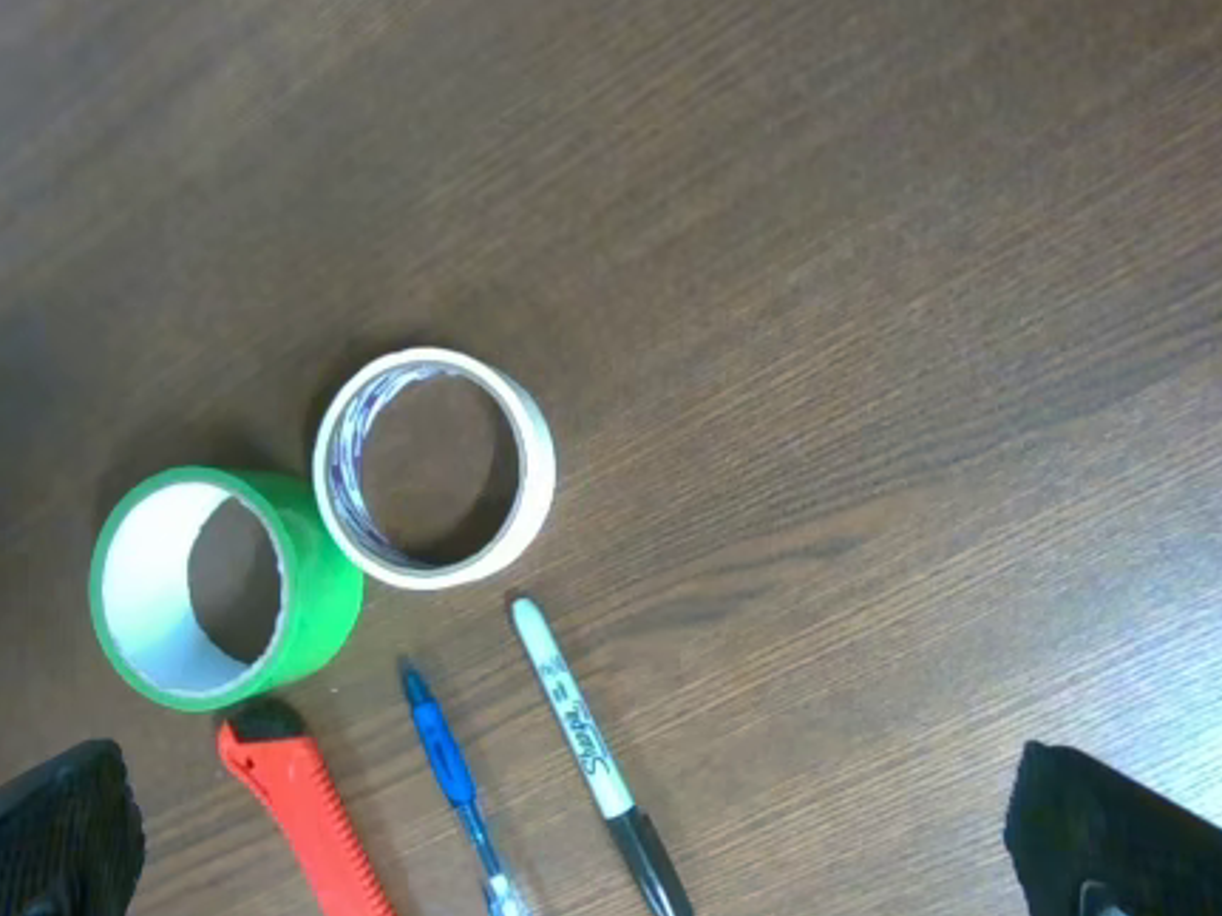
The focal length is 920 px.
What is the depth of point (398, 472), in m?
0.372
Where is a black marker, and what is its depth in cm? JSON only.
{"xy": [630, 826], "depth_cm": 33.6}
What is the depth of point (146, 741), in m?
0.394
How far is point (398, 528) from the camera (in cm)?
37.1
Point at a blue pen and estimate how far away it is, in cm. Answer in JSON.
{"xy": [455, 778], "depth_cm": 35.2}
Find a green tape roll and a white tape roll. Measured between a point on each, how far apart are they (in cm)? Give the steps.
Green tape roll: at (177, 667), depth: about 35.5 cm
White tape roll: at (409, 367), depth: about 35.4 cm
Difference in the image plane: about 14.7 cm
Depth difference = 35.5 - 35.4 = 0.1 cm
Total distance = sqrt(difference in the image plane^2 + depth difference^2) = sqrt(14.7^2 + 0.1^2) = 14.7 cm
